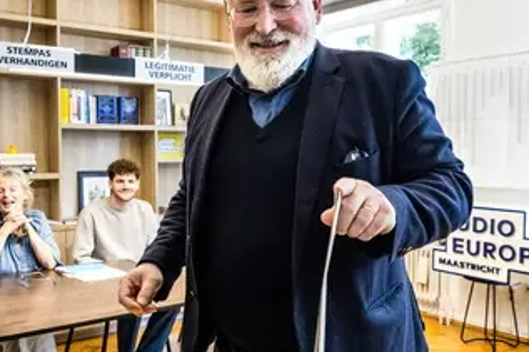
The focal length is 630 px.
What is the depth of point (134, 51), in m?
4.758
